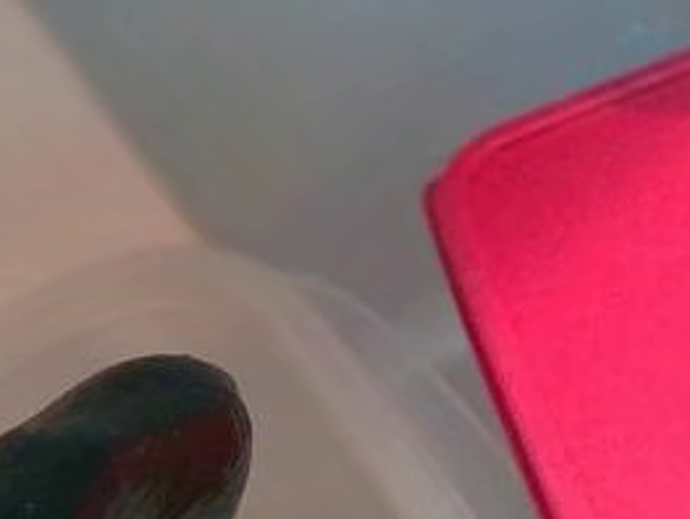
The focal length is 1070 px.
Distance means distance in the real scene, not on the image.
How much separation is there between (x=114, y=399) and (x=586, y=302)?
0.174 ft

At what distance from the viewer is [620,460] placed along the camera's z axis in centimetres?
10.3

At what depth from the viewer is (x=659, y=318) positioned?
0.111 m

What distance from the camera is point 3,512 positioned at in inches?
2.73

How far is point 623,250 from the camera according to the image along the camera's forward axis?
11.7cm

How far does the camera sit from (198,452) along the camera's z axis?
8.9 cm

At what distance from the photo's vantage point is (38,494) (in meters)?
0.071

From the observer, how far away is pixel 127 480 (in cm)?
7.5

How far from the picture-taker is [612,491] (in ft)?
0.331

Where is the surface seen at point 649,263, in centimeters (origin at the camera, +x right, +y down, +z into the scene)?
(3.4, 0.0, 11.5)

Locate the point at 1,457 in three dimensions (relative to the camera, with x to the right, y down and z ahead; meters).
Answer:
(-0.023, 0.014, 0.076)

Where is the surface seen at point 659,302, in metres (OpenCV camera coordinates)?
(0.034, 0.005, 0.112)

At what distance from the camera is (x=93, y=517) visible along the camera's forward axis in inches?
2.75
